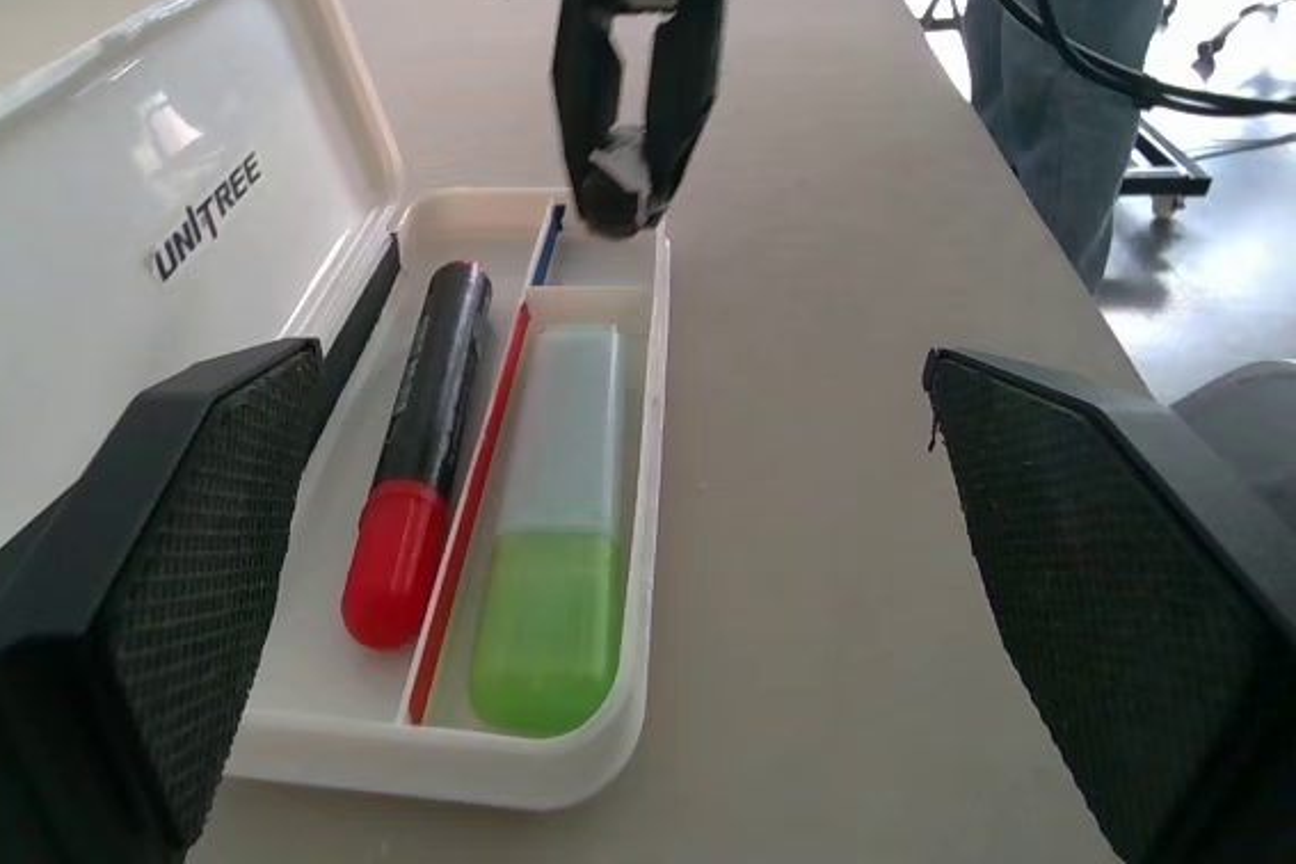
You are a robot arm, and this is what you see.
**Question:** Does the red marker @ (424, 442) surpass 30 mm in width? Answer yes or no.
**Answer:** no

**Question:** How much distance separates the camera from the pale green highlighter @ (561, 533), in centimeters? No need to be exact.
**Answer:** 18 cm

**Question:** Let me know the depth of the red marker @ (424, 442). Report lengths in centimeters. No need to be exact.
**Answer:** 20 cm

